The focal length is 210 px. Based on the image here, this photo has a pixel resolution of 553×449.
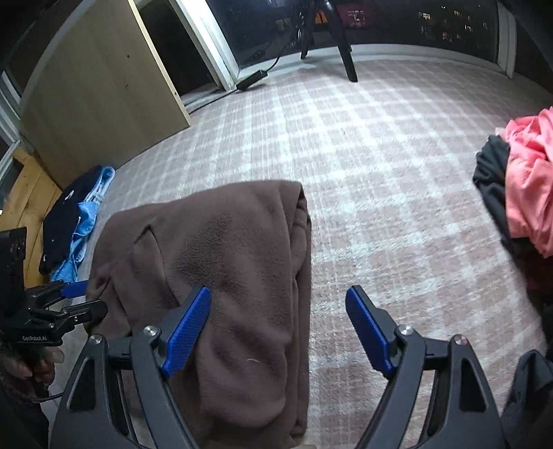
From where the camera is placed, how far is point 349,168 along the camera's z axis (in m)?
0.240

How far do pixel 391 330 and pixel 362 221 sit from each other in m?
0.146

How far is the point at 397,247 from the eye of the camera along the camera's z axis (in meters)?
0.180

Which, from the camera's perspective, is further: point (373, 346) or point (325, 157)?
point (325, 157)

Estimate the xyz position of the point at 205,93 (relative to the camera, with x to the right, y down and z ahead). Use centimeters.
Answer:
(-16.7, -32.3, 41.0)

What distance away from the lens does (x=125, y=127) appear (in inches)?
12.76

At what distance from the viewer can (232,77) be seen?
14.29 inches

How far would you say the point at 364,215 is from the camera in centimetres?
20.6

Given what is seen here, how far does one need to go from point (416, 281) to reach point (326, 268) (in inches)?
3.50

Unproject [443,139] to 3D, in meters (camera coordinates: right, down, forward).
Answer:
(0.246, -0.131, 0.216)

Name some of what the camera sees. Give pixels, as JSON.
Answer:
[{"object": "pink garment", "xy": [528, 193]}, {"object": "stand leg", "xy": [347, 59]}, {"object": "wooden board", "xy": [97, 104]}]

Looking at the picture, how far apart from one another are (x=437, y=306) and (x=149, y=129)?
0.525m

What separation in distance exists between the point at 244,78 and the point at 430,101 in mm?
383

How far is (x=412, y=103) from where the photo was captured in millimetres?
266

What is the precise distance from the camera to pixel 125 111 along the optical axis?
0.965 feet

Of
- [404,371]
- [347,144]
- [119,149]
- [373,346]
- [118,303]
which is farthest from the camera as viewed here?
[119,149]

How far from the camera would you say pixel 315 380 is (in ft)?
0.481

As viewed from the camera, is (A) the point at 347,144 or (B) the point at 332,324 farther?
(A) the point at 347,144
